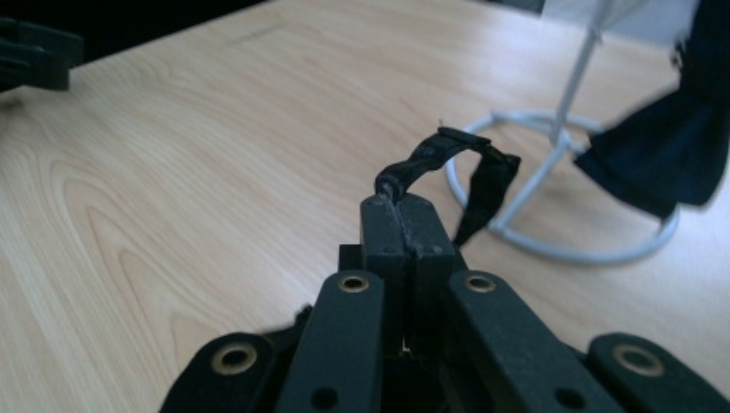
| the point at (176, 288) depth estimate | 19.1 cm |
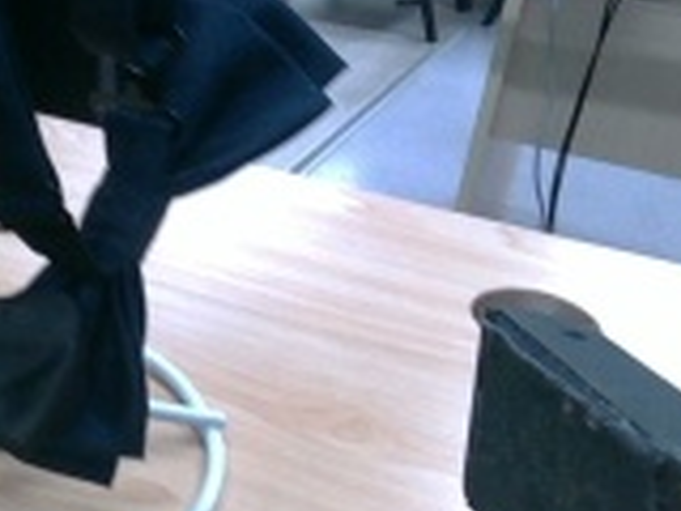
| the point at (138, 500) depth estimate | 25.6 cm |
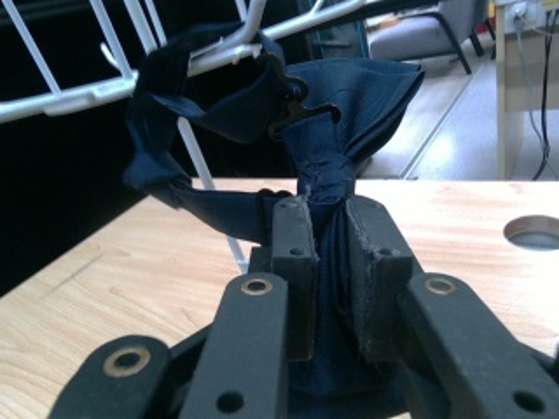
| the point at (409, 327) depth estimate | 7.0 cm |
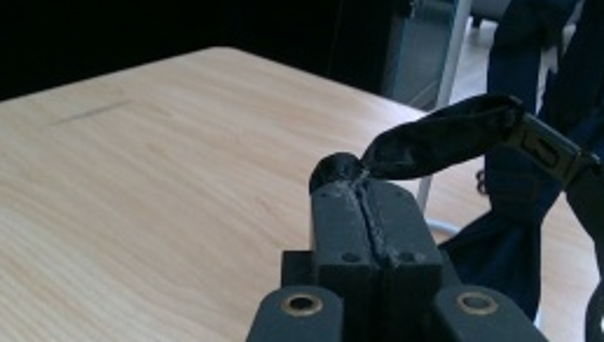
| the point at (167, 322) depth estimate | 26.1 cm |
